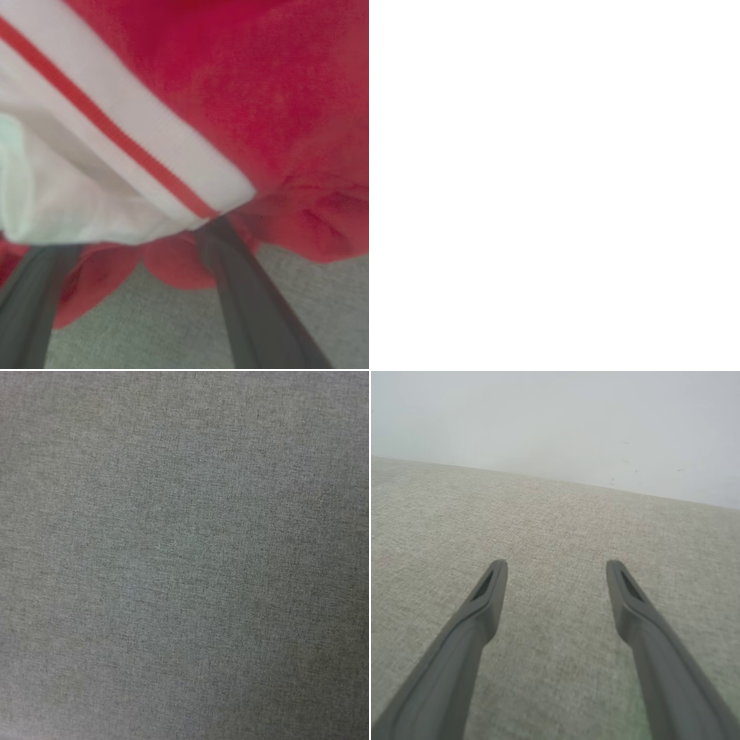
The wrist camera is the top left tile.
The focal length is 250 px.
> does the spot at (185, 313) sit further than 5 cm away from the lens
Yes or no?
Yes
> depth from camera for the spot at (280, 271)
I need it in cm. Just the number.
11.2
> Give the depth of the spot at (367, 276) relative to the camera. I need it in cm. Just the number.
11.6
